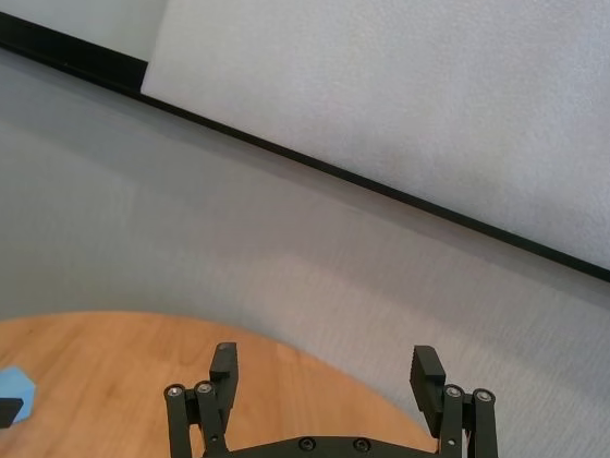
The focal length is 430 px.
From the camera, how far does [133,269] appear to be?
686mm

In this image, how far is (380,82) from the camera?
0.487 metres

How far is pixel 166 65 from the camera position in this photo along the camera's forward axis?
569mm

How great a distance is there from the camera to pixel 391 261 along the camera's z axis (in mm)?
528

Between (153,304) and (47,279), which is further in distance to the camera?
(47,279)

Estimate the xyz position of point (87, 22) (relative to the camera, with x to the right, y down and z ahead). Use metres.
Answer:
(-0.336, -0.319, 0.660)

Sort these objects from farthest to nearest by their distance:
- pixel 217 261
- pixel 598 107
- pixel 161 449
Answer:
pixel 217 261
pixel 598 107
pixel 161 449

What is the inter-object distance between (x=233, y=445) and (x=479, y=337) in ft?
0.987

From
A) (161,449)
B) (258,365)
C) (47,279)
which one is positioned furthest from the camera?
(47,279)

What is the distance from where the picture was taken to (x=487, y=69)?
44.8cm

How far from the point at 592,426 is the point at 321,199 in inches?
15.57

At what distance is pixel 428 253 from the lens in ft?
1.673

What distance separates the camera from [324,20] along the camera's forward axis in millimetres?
500

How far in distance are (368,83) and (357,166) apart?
0.305ft

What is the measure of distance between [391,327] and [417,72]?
30.0cm

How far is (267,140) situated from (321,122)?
0.237 ft

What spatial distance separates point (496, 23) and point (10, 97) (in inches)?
30.72

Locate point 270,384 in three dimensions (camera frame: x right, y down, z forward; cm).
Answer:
(-3.9, 17.8, 48.7)

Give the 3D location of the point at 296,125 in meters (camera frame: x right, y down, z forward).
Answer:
(-0.010, -0.124, 0.522)

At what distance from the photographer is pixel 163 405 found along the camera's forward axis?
1.305 ft

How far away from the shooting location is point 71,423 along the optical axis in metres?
0.341

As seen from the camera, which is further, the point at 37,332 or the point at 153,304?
the point at 153,304

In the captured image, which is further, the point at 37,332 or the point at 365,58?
the point at 365,58
